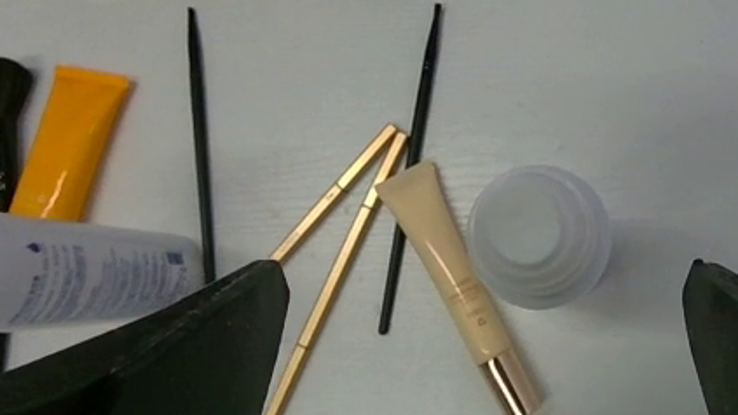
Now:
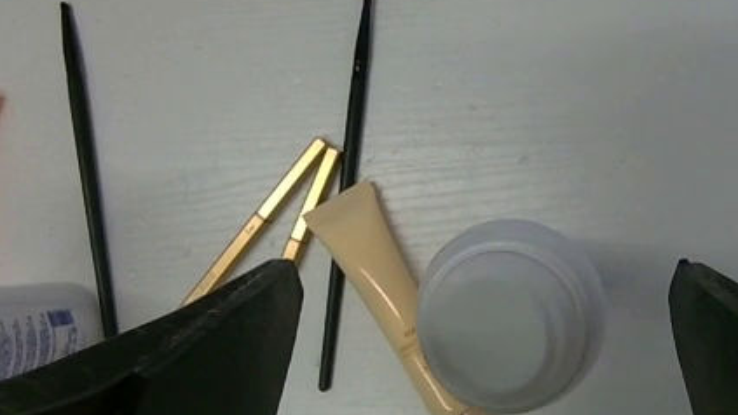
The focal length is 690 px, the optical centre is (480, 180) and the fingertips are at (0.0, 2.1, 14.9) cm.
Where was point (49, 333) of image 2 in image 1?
[167, 268]
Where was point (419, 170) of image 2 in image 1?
[473, 154]
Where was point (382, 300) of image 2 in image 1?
[435, 259]
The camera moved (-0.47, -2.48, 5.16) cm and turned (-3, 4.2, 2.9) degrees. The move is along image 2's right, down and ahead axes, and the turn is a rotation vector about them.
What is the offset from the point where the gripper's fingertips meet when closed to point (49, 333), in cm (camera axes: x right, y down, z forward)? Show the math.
In image 1: (167, 268)
Lens distortion: small
Without the rotation = (167, 268) rotated by (3, -4.2, -2.9) degrees = (110, 252)
Shift in y = 252 - 333 = -81 px
Pixels from centre = 252 - 180 = 72 px
Depth = (focal length * move down - pixels from centre * move ahead) / shift = (690 * (-2.48) - 72 * 5.16) / (-81) = (-1711.2 - 371.52) / (-81) = -2082.72 / (-81) = 25.7 cm
Right of the camera: about -16.3 cm
Down from the camera: about 5.8 cm
From the fingertips = (right, down, depth) - fingertips = (-16.3, 5.8, 25.7) - (0.0, 2.1, 14.9) = (-16.3, 3.7, 10.8) cm
Between the fingers? no
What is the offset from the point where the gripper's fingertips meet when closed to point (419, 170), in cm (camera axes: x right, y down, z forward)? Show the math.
In image 1: (473, 154)
Lens distortion: small
Without the rotation = (473, 154) rotated by (3, -4.2, -2.9) degrees = (420, 119)
Shift in y = 119 - 170 = -51 px
Pixels from centre = 119 - 180 = -61 px
Depth = (focal length * move down - pixels from centre * move ahead) / shift = (690 * (-2.48) - (-61) * 5.16) / (-51) = (-1711.2 - (-314.76)) / (-51) = -1396.44 / (-51) = 27.4 cm
Right of the camera = (x - centre x) * depth / focal length = (419 - 480) * 27.4 / 690 = -2.4 cm
Down from the camera = (y - centre y) * depth / focal length = (170 - 180) * 27.4 / 690 = -0.4 cm
From the fingertips = (right, down, depth) - fingertips = (-2.4, -0.4, 27.4) - (0.0, 2.1, 14.9) = (-2.4, -2.5, 12.5) cm
Between the fingers? no
